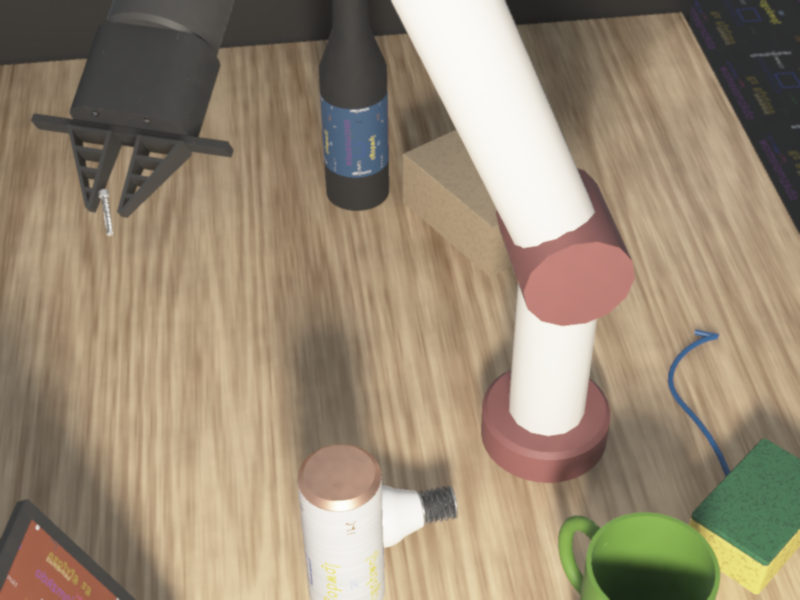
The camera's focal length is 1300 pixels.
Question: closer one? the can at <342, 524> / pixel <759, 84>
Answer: the can at <342, 524>

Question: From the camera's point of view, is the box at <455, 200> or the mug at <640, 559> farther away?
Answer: the box

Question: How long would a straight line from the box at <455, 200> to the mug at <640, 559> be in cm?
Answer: 39.5 centimetres

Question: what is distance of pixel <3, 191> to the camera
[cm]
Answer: 123.3 centimetres

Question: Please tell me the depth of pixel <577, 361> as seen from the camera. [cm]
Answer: 91.7 centimetres

